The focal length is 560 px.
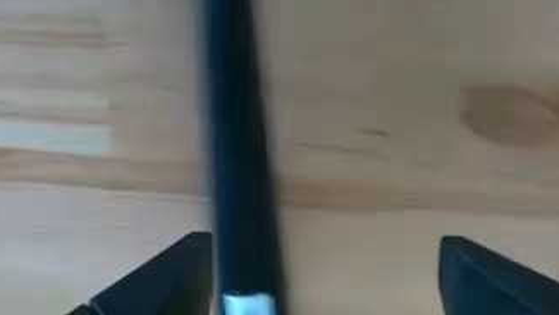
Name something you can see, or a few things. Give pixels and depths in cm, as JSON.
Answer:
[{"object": "slim black handle", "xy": [234, 176], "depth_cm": 14.9}]

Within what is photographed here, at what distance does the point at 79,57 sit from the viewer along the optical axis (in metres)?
0.144

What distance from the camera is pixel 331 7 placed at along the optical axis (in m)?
0.134

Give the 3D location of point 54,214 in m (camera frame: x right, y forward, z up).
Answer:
(-0.068, 0.167, -0.017)

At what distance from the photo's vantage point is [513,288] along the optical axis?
0.255 feet

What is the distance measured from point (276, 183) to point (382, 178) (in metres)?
0.030

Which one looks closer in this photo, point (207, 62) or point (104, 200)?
point (207, 62)

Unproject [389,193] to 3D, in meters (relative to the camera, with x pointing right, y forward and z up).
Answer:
(0.031, 0.157, -0.010)

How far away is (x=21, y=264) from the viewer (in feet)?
0.578

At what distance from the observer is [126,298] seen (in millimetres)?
74

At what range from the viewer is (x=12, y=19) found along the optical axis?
14.0cm

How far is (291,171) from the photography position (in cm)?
15.5

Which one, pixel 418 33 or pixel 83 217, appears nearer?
pixel 418 33

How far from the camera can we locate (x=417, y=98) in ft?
0.471

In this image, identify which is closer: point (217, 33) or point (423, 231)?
point (217, 33)

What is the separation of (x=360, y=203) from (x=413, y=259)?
0.083 feet
